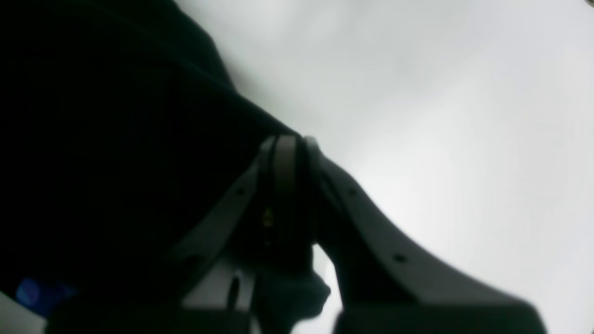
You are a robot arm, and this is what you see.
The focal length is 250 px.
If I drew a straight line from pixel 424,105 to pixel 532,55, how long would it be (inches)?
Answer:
About 4.8in
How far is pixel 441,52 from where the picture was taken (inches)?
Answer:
About 9.4in
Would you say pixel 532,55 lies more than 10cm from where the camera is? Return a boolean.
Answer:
True
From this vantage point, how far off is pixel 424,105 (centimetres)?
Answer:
About 23.9cm
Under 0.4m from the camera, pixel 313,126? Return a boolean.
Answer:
True
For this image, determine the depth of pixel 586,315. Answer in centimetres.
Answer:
About 25.8cm
